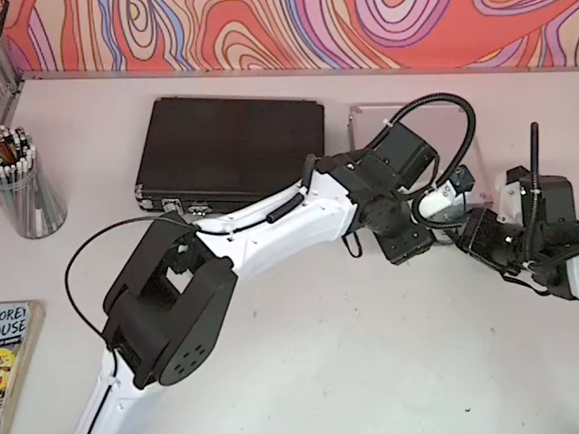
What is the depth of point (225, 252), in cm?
54.4
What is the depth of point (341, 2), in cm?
114.5
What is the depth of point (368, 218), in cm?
68.5
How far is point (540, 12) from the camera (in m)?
1.161
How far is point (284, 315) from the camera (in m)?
0.914
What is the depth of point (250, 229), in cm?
57.2
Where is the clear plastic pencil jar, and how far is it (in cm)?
(3, 154), 91.1 cm
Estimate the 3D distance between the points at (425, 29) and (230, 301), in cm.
79.5
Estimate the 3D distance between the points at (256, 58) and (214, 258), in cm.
74.3
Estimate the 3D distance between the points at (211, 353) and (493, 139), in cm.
68.2
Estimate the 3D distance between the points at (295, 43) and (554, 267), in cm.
65.5
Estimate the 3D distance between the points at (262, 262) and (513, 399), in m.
0.491
